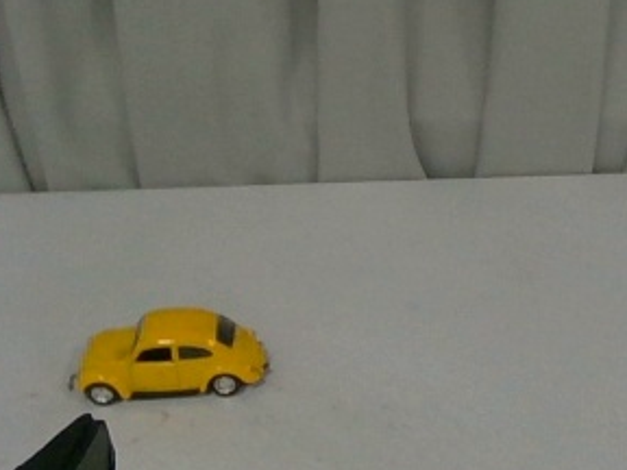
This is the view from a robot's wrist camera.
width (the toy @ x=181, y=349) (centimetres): 4.8
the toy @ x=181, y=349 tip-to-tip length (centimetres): 9.9
